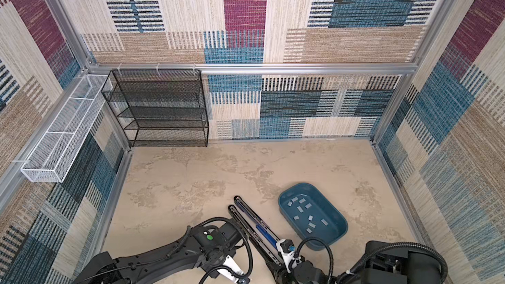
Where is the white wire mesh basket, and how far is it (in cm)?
(47, 161), 71.2 cm
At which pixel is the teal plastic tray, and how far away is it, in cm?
(309, 211), 99.3 cm
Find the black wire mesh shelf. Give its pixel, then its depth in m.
(155, 108), 1.123 m
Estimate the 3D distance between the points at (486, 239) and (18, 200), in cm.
124.7
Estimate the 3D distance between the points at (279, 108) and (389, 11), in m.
0.50
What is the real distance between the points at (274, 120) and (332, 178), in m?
0.36
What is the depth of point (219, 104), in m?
1.12
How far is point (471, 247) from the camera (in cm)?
76.1
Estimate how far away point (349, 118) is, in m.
1.19
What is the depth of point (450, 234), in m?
0.84
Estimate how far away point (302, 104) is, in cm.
113.4
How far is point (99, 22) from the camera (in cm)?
84.3
